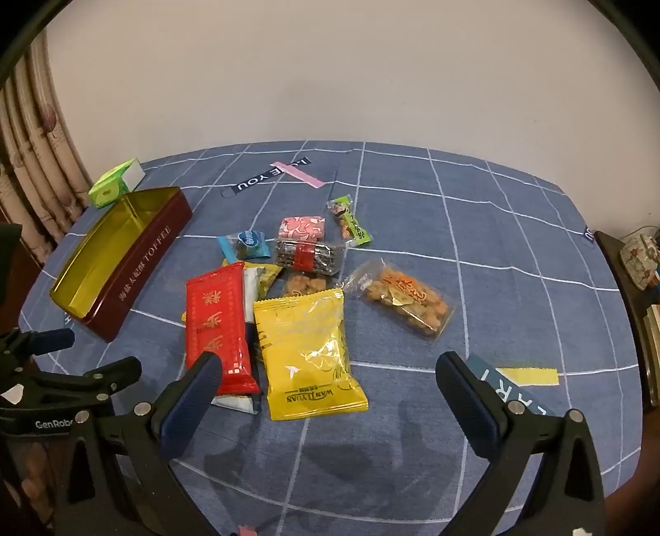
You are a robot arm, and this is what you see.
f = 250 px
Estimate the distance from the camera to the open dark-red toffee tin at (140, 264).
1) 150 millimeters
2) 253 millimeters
2
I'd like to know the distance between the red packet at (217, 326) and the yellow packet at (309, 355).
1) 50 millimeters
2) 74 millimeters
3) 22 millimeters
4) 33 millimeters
2
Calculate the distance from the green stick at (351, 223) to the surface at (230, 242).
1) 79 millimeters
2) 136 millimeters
2
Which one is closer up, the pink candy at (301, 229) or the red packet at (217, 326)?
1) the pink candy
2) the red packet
2
